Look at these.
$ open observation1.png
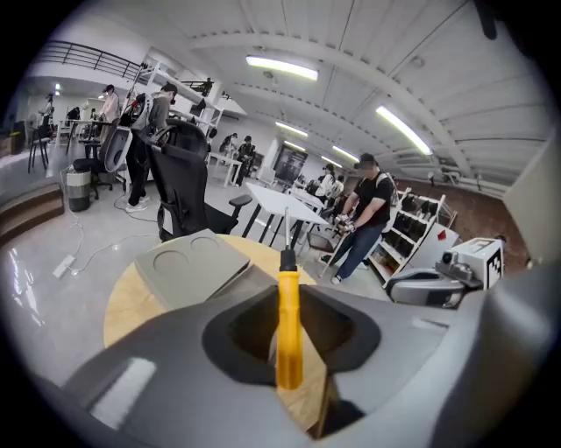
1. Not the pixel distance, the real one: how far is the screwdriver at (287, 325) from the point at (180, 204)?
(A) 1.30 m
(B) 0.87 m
(B) 0.87 m
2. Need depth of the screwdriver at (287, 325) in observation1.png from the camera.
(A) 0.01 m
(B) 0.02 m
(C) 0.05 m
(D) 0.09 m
(D) 0.09 m
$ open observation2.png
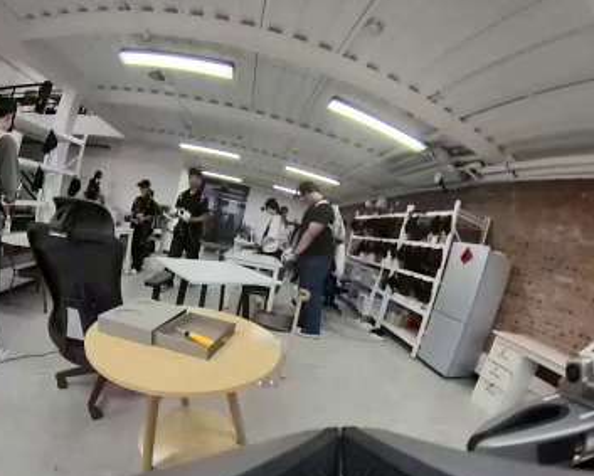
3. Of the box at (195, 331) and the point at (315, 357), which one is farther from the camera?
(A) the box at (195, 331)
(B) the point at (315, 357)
(B) the point at (315, 357)
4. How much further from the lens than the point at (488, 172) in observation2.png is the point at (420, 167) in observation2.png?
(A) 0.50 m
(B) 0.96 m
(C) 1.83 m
(B) 0.96 m
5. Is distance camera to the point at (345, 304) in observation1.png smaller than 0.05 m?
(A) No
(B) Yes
(A) No
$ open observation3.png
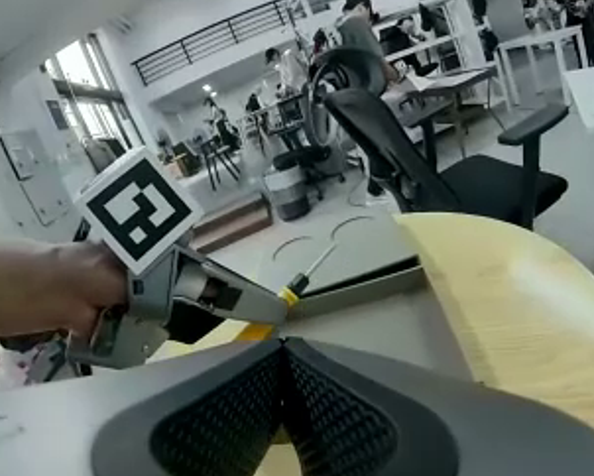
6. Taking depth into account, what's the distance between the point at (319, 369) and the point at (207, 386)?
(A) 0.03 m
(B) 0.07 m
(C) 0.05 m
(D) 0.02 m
(A) 0.03 m
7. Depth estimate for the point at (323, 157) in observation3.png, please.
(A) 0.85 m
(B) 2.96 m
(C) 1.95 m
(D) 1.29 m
(B) 2.96 m
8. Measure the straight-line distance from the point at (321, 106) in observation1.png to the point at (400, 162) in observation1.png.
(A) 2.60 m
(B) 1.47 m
(A) 2.60 m
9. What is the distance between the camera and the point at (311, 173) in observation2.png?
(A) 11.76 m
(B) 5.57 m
(B) 5.57 m
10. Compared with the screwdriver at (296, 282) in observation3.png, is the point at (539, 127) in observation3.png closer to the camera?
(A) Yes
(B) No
(B) No
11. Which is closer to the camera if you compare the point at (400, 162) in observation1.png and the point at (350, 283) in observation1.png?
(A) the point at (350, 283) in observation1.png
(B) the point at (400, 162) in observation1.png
(A) the point at (350, 283) in observation1.png
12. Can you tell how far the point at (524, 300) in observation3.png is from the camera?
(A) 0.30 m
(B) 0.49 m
(A) 0.30 m
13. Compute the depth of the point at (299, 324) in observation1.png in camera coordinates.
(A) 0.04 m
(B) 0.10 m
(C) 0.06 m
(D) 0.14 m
(B) 0.10 m
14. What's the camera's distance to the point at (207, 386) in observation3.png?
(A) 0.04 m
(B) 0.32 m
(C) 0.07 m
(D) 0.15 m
(C) 0.07 m
